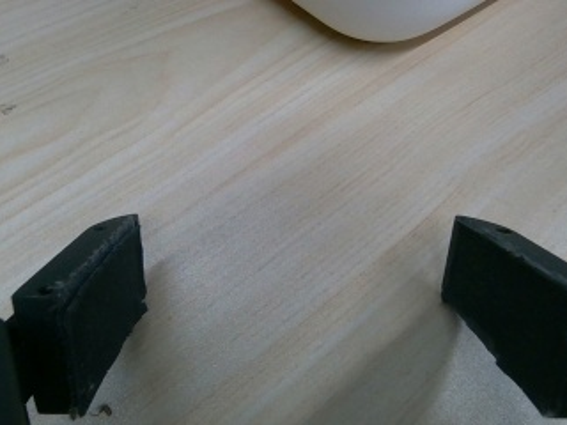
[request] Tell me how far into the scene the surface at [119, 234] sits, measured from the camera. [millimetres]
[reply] approximately 81 millimetres
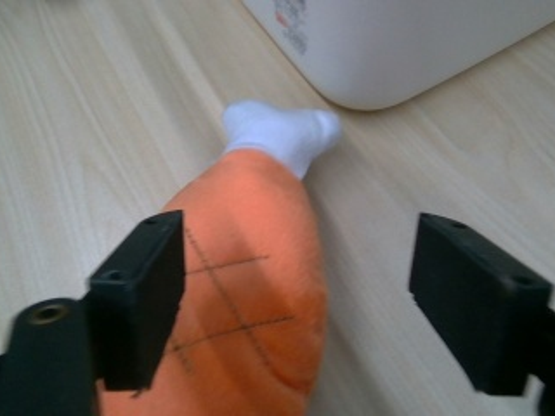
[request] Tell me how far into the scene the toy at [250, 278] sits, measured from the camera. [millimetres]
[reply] approximately 119 millimetres
